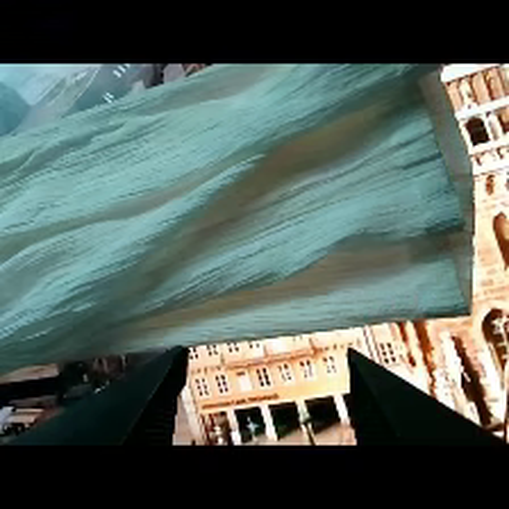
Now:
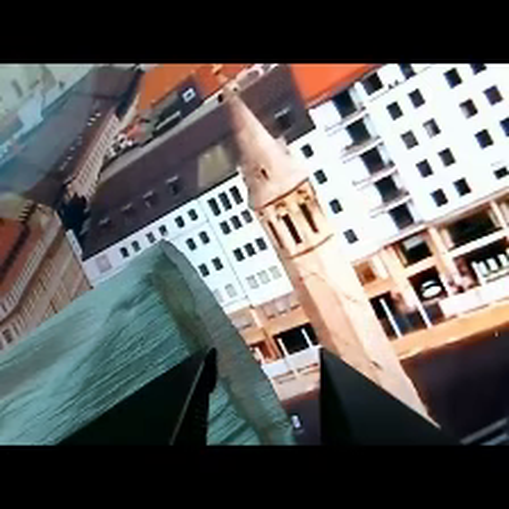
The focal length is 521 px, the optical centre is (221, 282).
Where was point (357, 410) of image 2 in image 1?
on the gripper
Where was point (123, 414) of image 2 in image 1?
on the gripper
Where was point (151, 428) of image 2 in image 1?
on the gripper
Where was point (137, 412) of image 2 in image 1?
on the gripper
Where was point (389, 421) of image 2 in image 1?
on the gripper
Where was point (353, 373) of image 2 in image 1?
on the gripper
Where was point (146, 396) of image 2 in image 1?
on the gripper
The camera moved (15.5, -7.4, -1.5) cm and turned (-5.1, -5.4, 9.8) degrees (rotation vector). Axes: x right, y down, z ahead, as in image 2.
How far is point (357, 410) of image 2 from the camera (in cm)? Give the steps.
In image 1: it moves with the camera, so can't triangulate
Estimated depth ≈ 12.1 cm
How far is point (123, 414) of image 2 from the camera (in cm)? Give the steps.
In image 1: it moves with the camera, so can't triangulate
Estimated depth ≈ 11.5 cm
